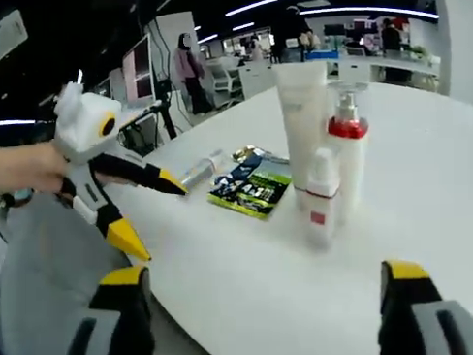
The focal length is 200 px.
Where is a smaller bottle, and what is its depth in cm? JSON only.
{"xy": [323, 177], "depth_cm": 16.9}
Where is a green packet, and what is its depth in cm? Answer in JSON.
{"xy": [252, 189], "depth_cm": 32.4}
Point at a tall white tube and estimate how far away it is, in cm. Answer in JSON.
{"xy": [301, 80], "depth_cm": 18.3}
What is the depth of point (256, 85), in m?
2.802
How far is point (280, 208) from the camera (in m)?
0.286
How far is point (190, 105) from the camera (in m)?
3.532
